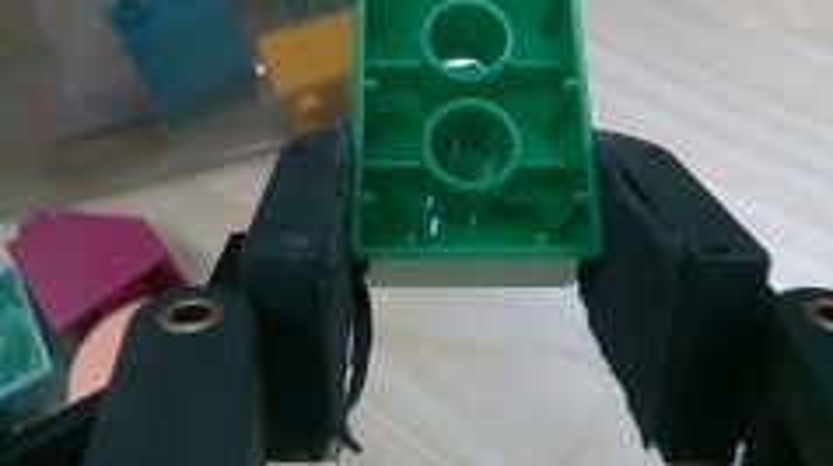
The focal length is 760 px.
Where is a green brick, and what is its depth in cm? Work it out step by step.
Location: (474, 211)
Endpoints: (355, 110), (586, 110)
Size in pixels = 586 − 355 = 231 px
Physical size ≈ 2.9 cm
Distance from the camera = focal length × physical size / size in pixels = 760 × 2.9 / 231 = 9.5 cm
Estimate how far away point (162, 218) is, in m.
0.230
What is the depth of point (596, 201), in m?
0.089
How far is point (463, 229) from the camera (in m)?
0.096
